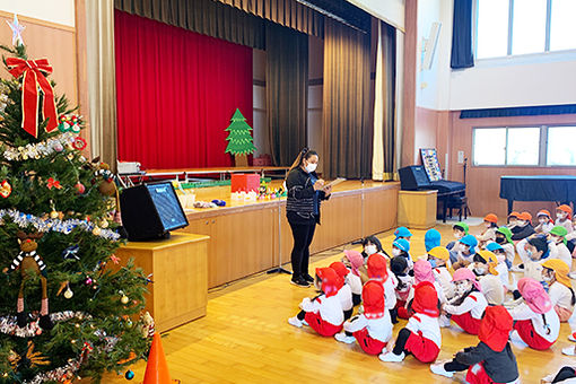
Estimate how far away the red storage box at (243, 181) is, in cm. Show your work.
Endpoints: (230, 182), (260, 182)
True size ≈ 34.1 cm
Size in the image = 260 − 230 = 30 px
Focal length ≈ 510 px
Distance = focal length × true size / size in the image = 510 × 34.1 / 30 = 579.7 cm
